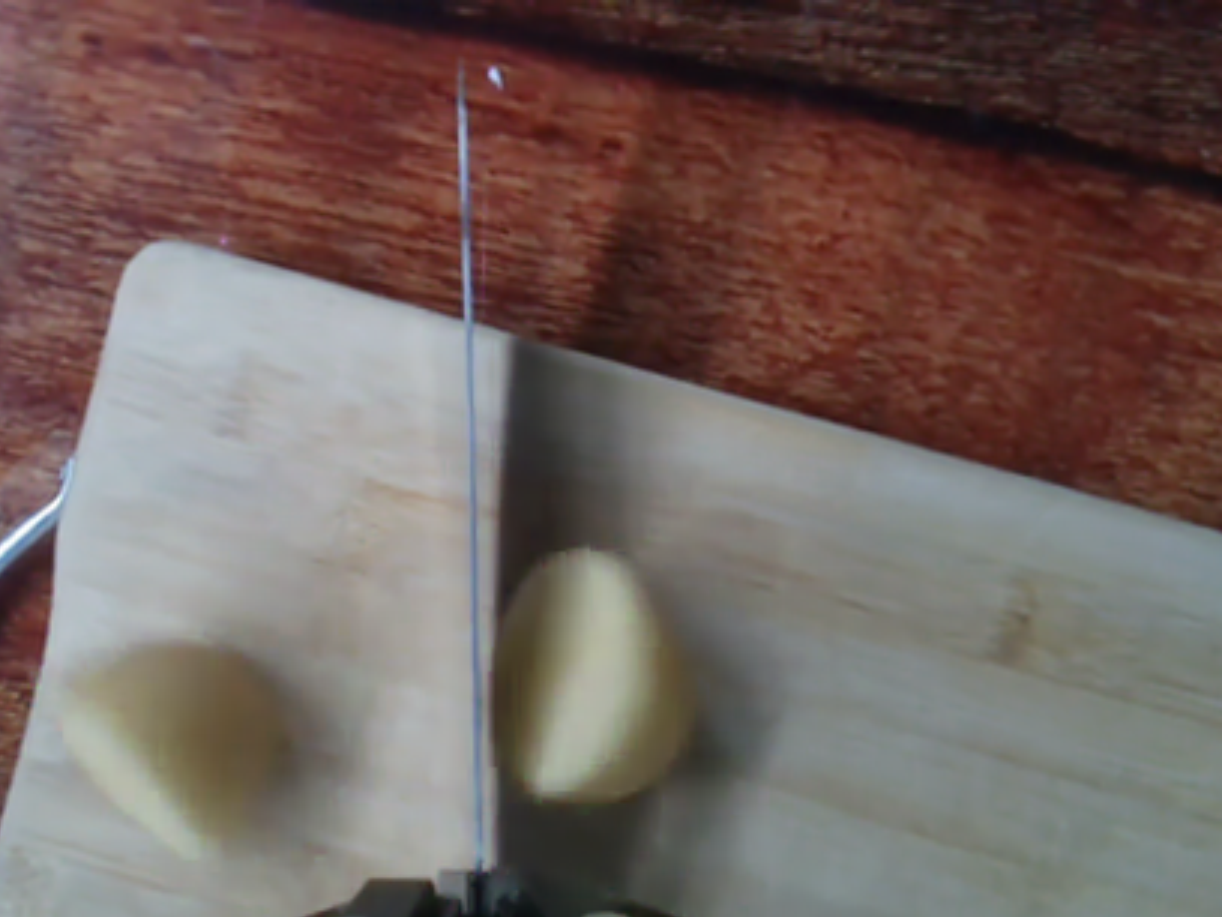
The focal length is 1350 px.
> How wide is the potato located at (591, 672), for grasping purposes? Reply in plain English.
The potato located at (591, 672): about 0.037 metres.
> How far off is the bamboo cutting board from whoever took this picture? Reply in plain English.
It's roughly 0.287 metres from the lens.
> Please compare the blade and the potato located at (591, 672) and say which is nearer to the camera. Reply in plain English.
Should be the potato.
